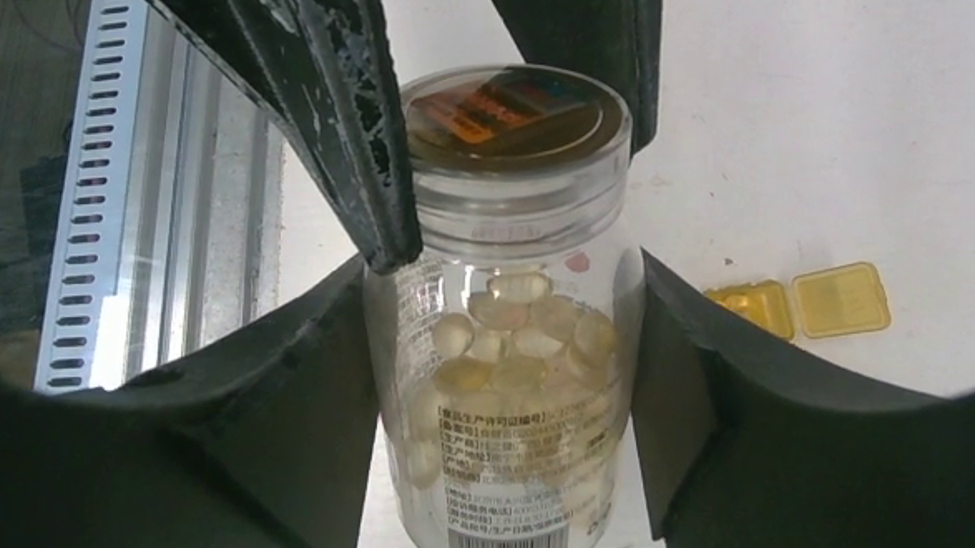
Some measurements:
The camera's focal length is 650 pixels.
the bottle located at (504, 336) from gripper fingertips: 0.051 meters
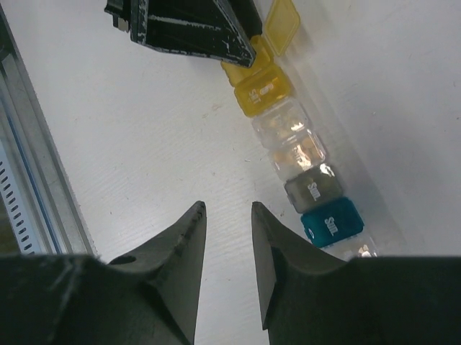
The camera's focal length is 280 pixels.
the yellow lid located at (282, 21) from gripper fingertips: 0.145 meters
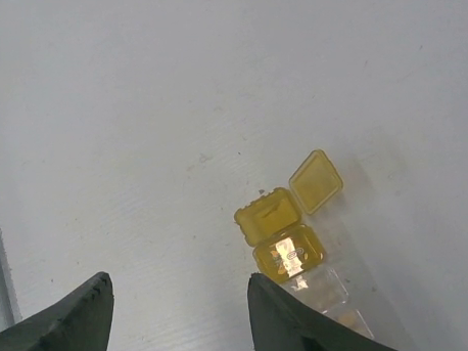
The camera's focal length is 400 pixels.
the lid located at (316, 181) from gripper fingertips: 0.133 meters
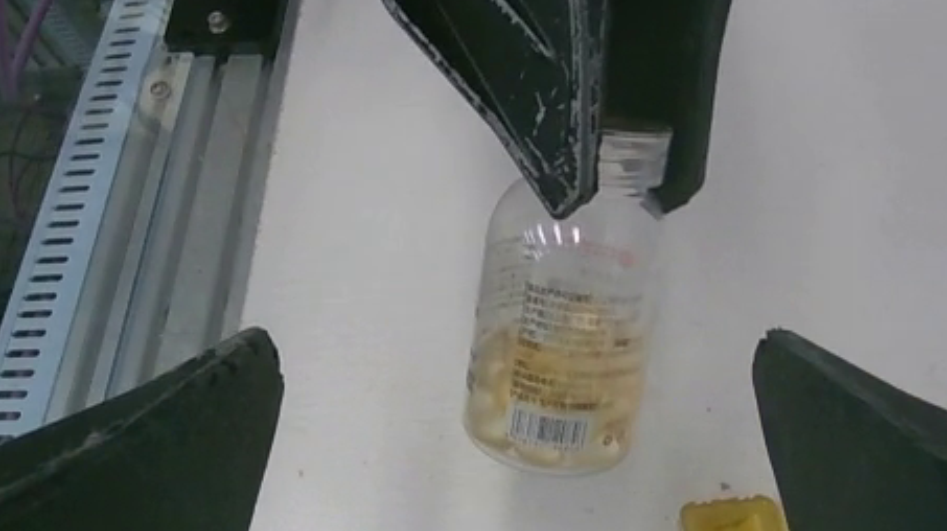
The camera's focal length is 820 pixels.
the bottle located at (567, 283) from gripper fingertips: 0.056 meters
